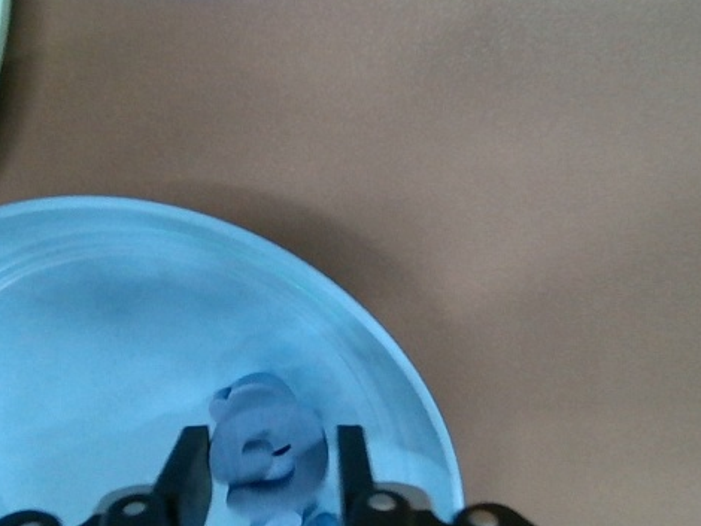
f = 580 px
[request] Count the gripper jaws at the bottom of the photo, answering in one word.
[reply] Two
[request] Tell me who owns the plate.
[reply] Can't tell from the photo.
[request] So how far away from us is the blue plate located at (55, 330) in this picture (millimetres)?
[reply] approx. 183 mm
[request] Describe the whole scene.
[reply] A large light-blue plate sits on a plain brownish surface, with a rounded blue object on it between the black jaws of a gripper. A sliver of something pale green shows at the top left corner, and the rest of the surface is empty.
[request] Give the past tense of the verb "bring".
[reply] Brought
